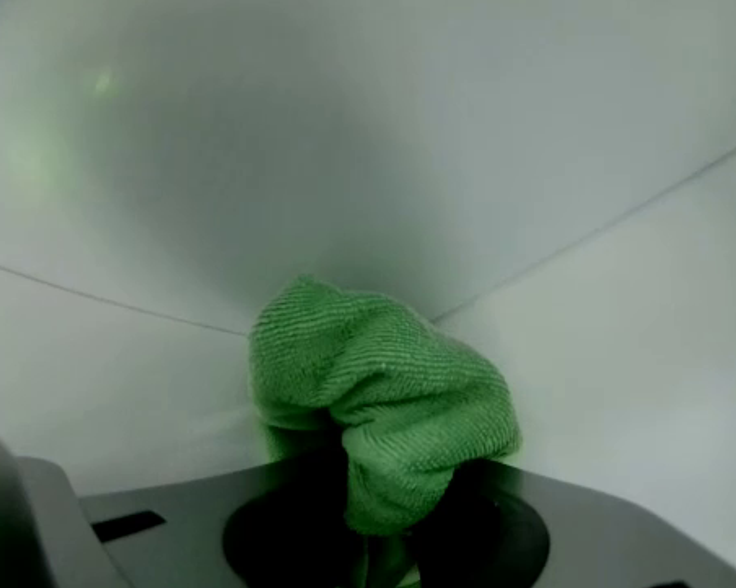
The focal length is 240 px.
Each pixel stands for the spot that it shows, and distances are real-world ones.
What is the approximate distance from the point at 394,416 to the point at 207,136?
119 mm

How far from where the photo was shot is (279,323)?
8.2 cm

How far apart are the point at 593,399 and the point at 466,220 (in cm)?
9.7

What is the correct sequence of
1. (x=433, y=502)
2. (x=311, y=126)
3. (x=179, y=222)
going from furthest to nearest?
(x=179, y=222) > (x=311, y=126) > (x=433, y=502)

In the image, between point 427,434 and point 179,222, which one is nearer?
point 427,434

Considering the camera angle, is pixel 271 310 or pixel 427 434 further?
pixel 271 310

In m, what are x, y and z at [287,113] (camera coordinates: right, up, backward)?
(-0.029, 0.062, -0.075)

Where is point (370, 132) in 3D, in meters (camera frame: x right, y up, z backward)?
(0.000, 0.058, -0.082)

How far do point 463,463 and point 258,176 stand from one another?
0.127 metres

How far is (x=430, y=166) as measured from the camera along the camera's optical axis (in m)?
0.088

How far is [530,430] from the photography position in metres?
0.087

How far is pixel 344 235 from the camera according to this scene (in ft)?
0.360

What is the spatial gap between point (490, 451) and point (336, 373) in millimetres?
59

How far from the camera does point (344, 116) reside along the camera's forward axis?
7.8 centimetres

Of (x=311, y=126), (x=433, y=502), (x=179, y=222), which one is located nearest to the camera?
(x=433, y=502)

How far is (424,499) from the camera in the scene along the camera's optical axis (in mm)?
58

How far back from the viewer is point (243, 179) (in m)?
0.092

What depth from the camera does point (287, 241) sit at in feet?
0.365

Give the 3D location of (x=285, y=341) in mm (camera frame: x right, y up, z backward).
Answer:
(-28, -16, -81)

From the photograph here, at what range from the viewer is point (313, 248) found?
11.4 cm

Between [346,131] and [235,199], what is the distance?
53 mm

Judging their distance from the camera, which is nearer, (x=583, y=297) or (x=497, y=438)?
(x=497, y=438)
